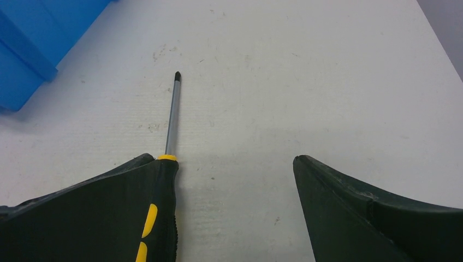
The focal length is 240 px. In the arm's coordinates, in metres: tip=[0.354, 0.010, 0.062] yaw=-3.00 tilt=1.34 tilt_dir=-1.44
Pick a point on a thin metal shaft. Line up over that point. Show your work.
Thin metal shaft: pixel (172, 129)
Spot straight below the gripper: (224, 183)
Gap right in the picture ≈ -0.049 m
Gap up in the picture ≈ 0.050 m
Picture right, in the arm's axes = (cos(yaw), sin(yaw)) = (cos(-3.00), sin(-3.00)) = (-0.990, -0.141)
Picture up, in the arm's axes = (-sin(yaw), cos(yaw)) = (0.141, -0.990)
Move = gap right × picture right + gap up × picture up = -0.049 × (-0.990, -0.141) + 0.050 × (0.141, -0.990) = (0.056, -0.043) m
Target = tip + move = (0.354, 0.010) + (0.056, -0.043) = (0.410, -0.033) m
Length of the move = √(0.056² + (-0.043)²) = 0.071 m
Lined up before moving (within 0.02 m)? 0.071 ≥ 0.02, so no
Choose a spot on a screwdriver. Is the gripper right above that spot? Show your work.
Screwdriver: pixel (159, 237)
Spot straight below the gripper: (224, 183)
Gap right in the picture ≈ -0.045 m
Gap up in the picture ≈ -0.043 m
Picture right, in the arm's axes = (cos(yaw), sin(yaw)) = (cos(-3.00), sin(-3.00)) = (-0.990, -0.141)
Picture up, in the arm's axes = (-sin(yaw), cos(yaw)) = (0.141, -0.990)
Move = gap right × picture right + gap up × picture up = -0.045 × (-0.990, -0.141) + (-0.043) × (0.141, -0.990) = (0.038, 0.049) m
Target = tip + move = (0.354, 0.010) + (0.038, 0.049) = (0.392, 0.059) m
Length of the move = √(0.038² + 0.049²) = 0.062 m
Lined up (within 0.02 m)? 0.062 ≥ 0.02, so no
